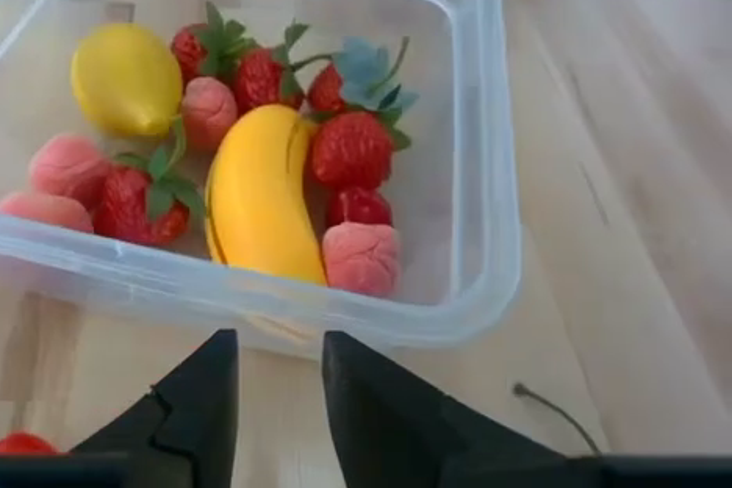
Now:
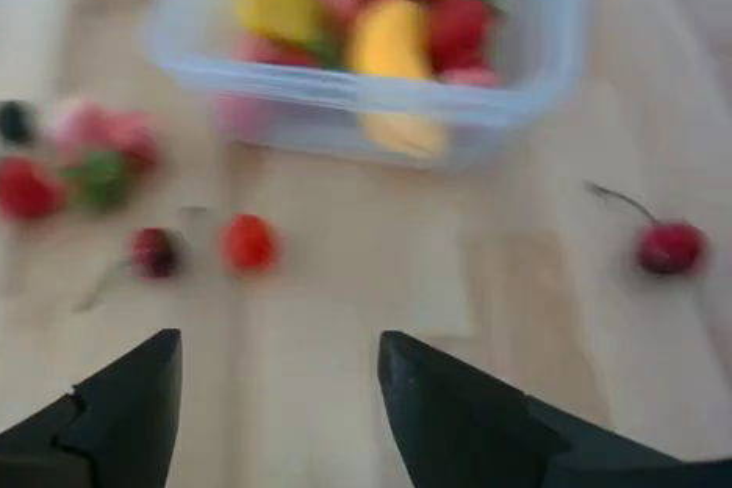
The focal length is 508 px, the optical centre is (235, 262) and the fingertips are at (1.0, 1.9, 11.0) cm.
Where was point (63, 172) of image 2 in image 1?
out of view
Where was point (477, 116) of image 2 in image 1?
[378, 329]
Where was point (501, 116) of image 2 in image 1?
[414, 335]
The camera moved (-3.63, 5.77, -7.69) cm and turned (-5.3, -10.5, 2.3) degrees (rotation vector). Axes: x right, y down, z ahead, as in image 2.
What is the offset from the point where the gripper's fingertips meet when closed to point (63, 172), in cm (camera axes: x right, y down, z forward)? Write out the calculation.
In image 1: out of view, so can't triangulate
Depth ~ 23.4 cm
Right of the camera = (x - centre x) * depth / focal length = (63 - 235) * 23.4 / 508 = -7.9 cm
Down from the camera = (y - centre y) * depth / focal length = (172 - 262) * 23.4 / 508 = -4.1 cm
From the fingertips = (right, down, depth) - fingertips = (-7.9, -4.1, 23.4) - (1.0, 1.9, 11.0) = (-8.9, -6.0, 12.4) cm
If I closed now, would that point be between the fingertips? no
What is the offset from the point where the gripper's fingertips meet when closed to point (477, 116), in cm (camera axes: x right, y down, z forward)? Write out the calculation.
In image 1: (378, 329)
Lens distortion: small
With the camera's turn undone = (378, 329) rotated by (5.3, 10.5, -2.3) degrees = (486, 277)
Disparity in y = 277 - 116 = 161 px
Pixels from centre = 277 - 262 = 15 px
Depth = (focal length * move down - pixels from centre * move ahead) / disparity = (508 * 5.77 - 15 * (-7.69)) / 161 = (2931.16 - (-115.35)) / 161 = 3046.51 / 161 = 18.9 cm
Right of the camera = (x - centre x) * depth / focal length = (477 - 235) * 18.9 / 508 = 9.0 cm
Down from the camera = (y - centre y) * depth / focal length = (116 - 262) * 18.9 / 508 = -5.4 cm
From the fingertips = (right, down, depth) - fingertips = (9.0, -5.4, 18.9) - (1.0, 1.9, 11.0) = (8.0, -7.3, 7.9) cm
If I closed now, would that point be between the fingertips? no
